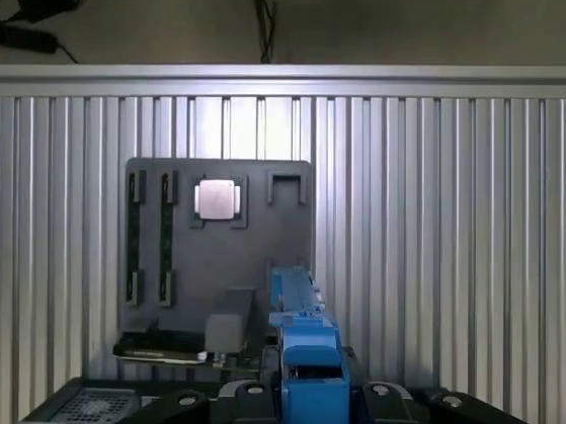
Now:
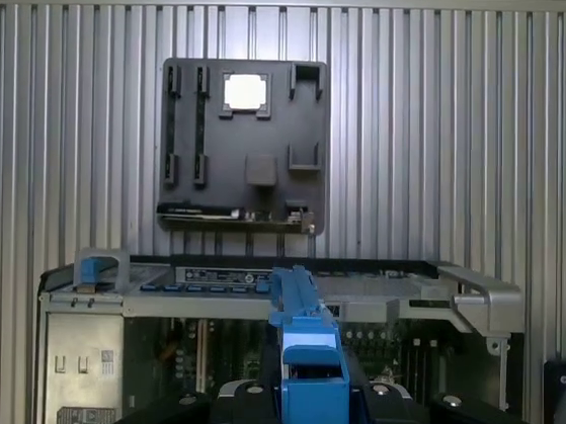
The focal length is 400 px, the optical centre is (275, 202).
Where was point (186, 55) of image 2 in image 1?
[153, 153]
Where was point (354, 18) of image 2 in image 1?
[342, 108]
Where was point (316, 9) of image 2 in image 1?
[299, 98]
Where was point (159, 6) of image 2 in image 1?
[121, 97]
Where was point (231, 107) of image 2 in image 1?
[201, 217]
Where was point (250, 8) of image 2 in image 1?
[224, 98]
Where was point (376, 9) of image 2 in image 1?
[366, 98]
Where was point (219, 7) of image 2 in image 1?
[188, 98]
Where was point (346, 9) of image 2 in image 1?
[333, 98]
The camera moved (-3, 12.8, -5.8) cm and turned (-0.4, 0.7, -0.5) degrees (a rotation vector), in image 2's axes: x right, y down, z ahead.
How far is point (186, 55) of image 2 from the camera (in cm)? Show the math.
In image 1: (153, 153)
Lens distortion: small
Without the rotation = (153, 153) rotated by (0.4, -0.7, 0.5) degrees = (148, 149)
Disparity in y = 149 − 55 = 94 px
Pixels from centre = 149 − 202 = -53 px
Depth = (focal length × move down − pixels from centre × move ahead) / disparity = (400 × 12.8 − (-53) × (-5.8)) / 94 = (5120 − 307.4) / 94 = 4812.6 / 94 = 51.2 cm
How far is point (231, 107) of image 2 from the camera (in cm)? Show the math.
In image 1: (201, 217)
Lens distortion: small
Without the rotation = (201, 217) rotated by (0.4, -0.7, 0.5) degrees = (196, 214)
Disparity in y = 214 − 107 = 107 px
Pixels from centre = 214 − 202 = 12 px
Depth = (focal length × move down − pixels from centre × move ahead) / disparity = (400 × 12.8 − 12 × (-5.8)) / 107 = (5120 − (-69.6)) / 107 = 5189.6 / 107 = 48.5 cm
